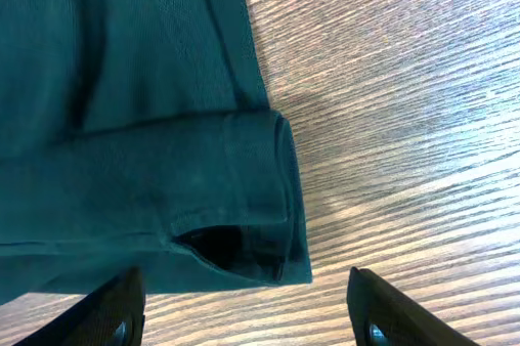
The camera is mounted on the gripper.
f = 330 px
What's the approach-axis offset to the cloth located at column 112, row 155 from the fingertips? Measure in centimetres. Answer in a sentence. The axial distance from the jaws to the cloth is 6.3 cm.
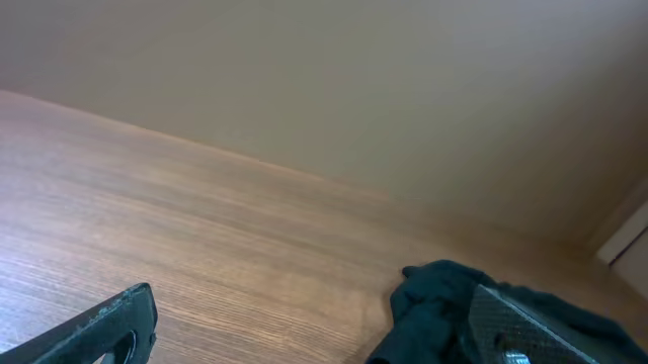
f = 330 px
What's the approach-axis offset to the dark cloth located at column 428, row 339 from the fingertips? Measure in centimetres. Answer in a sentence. The axial distance from the jaws to the dark cloth is 14.8 cm.
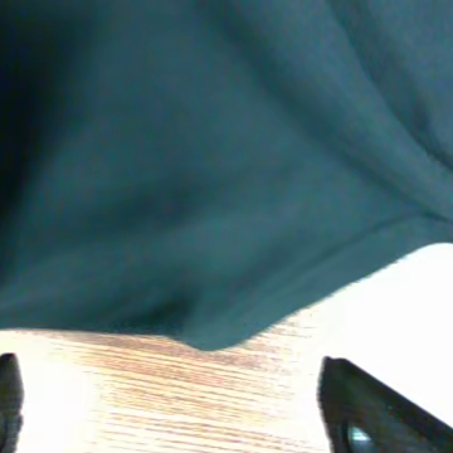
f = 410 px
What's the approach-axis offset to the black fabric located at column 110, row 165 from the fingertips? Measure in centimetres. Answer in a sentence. The axial distance from the jaws to the black fabric located at column 110, row 165 is 10.7 cm.
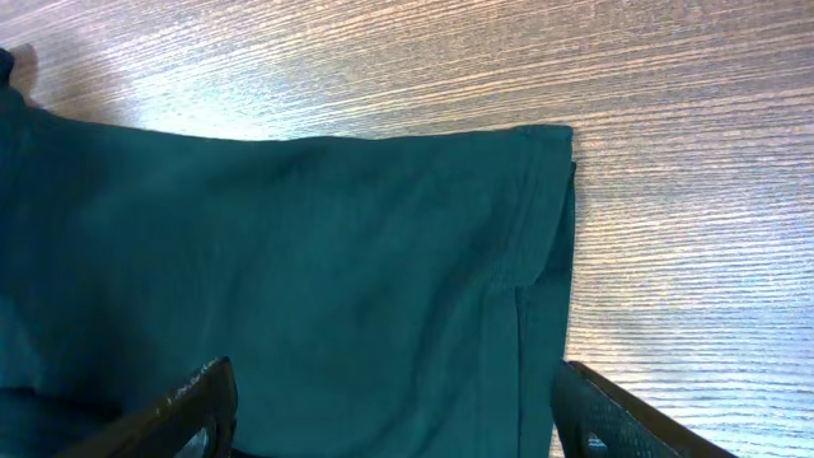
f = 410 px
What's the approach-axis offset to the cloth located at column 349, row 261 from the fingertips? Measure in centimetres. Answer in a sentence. The axial distance from the jaws to the cloth is 12.5 cm.
